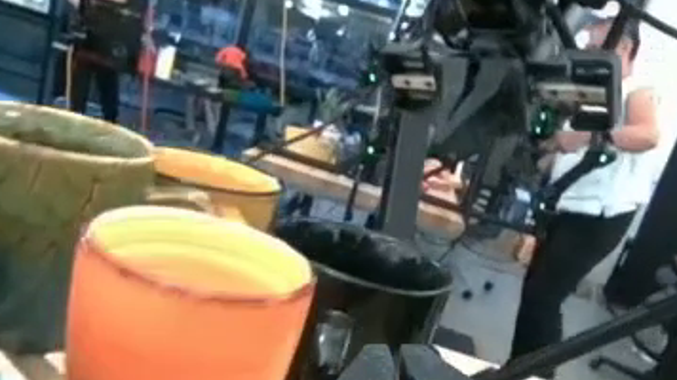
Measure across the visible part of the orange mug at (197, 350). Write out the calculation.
Real size ≈ 8.4 cm
Edges: (65, 350), (295, 350)
Size in pixels = 295 - 65 = 230 px
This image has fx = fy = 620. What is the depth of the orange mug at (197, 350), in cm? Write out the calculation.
Distance from the camera = focal length · real size / size in pixels = 620 · 8.4 / 230 = 22.6 cm
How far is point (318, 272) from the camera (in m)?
0.31
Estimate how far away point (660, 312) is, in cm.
78.7
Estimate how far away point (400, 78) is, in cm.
50.3
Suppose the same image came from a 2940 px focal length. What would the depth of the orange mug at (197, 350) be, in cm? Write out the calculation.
Distance from the camera = focal length · real size / size in pixels = 2940 · 8.4 / 230 = 107.4 cm
